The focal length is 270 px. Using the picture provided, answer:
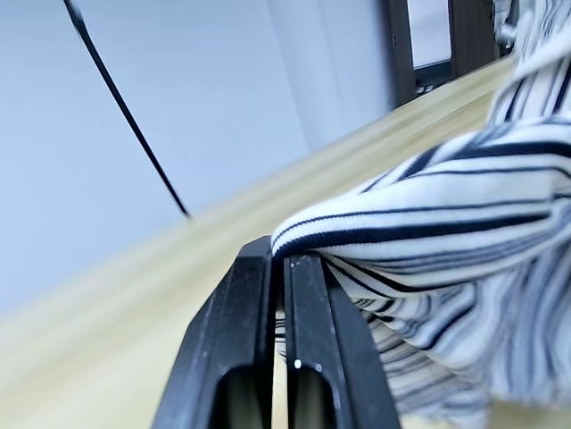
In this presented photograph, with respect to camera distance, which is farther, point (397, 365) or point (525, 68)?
point (397, 365)

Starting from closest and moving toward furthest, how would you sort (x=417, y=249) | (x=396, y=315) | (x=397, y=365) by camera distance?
(x=417, y=249) → (x=396, y=315) → (x=397, y=365)

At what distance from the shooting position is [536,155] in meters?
0.08

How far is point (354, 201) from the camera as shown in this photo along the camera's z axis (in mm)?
82

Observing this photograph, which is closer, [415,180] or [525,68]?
[415,180]

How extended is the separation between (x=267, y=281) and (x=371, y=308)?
0.05 m

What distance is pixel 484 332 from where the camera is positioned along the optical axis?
4.12 inches

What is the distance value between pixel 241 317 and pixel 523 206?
0.09 m

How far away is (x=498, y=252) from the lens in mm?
84

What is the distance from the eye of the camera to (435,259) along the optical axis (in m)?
0.08

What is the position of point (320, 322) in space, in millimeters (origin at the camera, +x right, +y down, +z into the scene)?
(7, 20, 59)

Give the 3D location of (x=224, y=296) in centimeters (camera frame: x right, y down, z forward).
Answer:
(-1.5, 1.6, 6.3)

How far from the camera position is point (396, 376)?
0.14 metres

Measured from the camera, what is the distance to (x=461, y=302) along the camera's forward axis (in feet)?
0.33

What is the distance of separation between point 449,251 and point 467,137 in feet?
0.12

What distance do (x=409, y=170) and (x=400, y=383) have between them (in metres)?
0.12

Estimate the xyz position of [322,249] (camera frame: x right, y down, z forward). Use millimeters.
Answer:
(10, 6, 78)

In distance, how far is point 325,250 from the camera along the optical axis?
0.258 feet

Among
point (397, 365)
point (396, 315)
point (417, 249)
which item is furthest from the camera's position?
point (397, 365)

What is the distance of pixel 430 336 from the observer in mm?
107

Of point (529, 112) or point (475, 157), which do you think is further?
point (529, 112)

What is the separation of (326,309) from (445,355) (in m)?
0.08

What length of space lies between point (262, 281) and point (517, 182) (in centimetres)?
8.1
